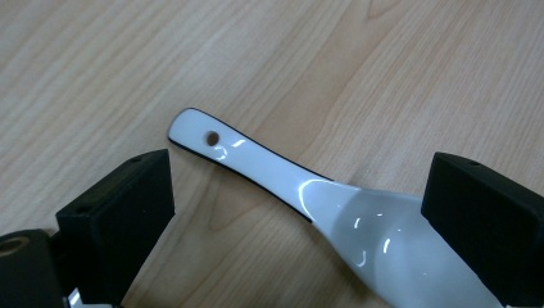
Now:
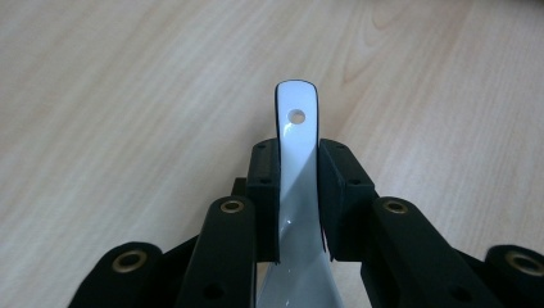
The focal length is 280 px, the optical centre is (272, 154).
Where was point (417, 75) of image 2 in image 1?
[448, 21]
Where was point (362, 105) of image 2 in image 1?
[385, 46]
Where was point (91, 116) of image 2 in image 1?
[73, 15]
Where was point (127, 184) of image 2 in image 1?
[110, 96]
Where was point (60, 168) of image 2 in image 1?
[30, 69]
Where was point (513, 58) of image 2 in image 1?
out of view
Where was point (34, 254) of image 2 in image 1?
out of view
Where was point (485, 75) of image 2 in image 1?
[521, 31]
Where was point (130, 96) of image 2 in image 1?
out of view
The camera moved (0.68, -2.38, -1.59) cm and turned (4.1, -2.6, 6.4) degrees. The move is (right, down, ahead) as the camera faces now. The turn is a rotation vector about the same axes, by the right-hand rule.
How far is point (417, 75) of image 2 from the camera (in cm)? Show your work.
Match in image 1: (448, 21)
Lens distortion: small
Without the rotation = (448, 21) rotated by (-4.1, 2.6, -6.4) degrees = (445, 22)
Parallax in y = 22 - 75 = -53 px
Pixels from centre = 22 - 154 = -132 px
Depth = (focal length * move down - pixels from centre * move ahead) / parallax = (280 * (-2.38) - (-132) * (-1.59)) / (-53) = (-666.4 - 209.88) / (-53) = -876.28 / (-53) = 16.5 cm
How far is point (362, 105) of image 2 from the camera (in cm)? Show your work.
Match in image 1: (385, 46)
Lens distortion: small
Without the rotation = (385, 46) rotated by (-4.1, 2.6, -6.4) degrees = (385, 54)
Parallax in y = 54 - 105 = -51 px
Pixels from centre = 54 - 154 = -100 px
Depth = (focal length * move down - pixels from centre * move ahead) / parallax = (280 * (-2.38) - (-100) * (-1.59)) / (-51) = (-666.4 - 159) / (-51) = -825.4 / (-51) = 16.2 cm
